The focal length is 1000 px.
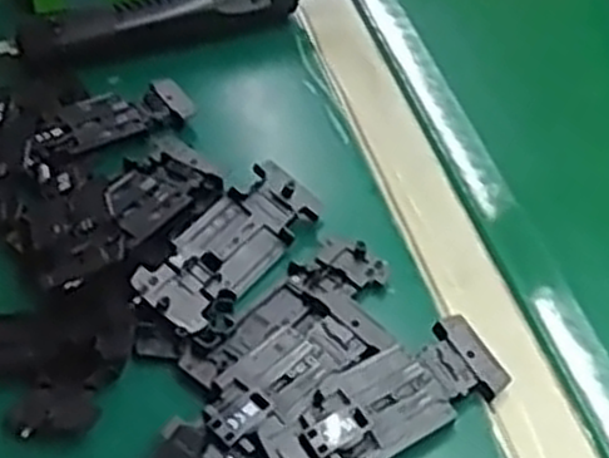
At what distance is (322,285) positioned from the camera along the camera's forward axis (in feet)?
1.79

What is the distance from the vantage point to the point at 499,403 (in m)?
0.49

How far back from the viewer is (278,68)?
711 mm

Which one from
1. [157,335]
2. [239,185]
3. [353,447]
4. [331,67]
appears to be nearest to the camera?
[353,447]

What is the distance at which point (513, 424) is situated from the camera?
1.611 ft

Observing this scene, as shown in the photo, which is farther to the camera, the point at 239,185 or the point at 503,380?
the point at 239,185

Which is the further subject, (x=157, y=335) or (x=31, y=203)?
(x=31, y=203)

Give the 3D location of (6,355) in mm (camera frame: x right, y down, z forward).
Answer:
(-152, 65, 506)

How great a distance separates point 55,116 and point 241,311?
0.22m

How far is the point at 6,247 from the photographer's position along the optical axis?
0.56 m

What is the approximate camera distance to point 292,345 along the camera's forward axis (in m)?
0.51

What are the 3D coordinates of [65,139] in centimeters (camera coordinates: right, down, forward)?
(-14.6, -5.4, 62.1)

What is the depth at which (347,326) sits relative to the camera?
0.52m

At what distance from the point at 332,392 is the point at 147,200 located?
167 millimetres

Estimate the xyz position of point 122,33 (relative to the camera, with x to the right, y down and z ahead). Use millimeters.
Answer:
(-123, -131, 692)

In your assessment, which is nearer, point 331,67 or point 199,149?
point 199,149

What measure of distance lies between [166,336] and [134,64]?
26.0cm

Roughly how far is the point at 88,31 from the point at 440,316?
31.9cm

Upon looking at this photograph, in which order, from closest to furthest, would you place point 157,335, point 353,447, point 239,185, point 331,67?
point 353,447, point 157,335, point 239,185, point 331,67

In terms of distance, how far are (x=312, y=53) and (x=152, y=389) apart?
1.036 feet

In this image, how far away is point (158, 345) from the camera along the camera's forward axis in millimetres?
511

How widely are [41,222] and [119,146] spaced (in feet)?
0.28

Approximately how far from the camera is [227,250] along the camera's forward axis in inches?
21.92
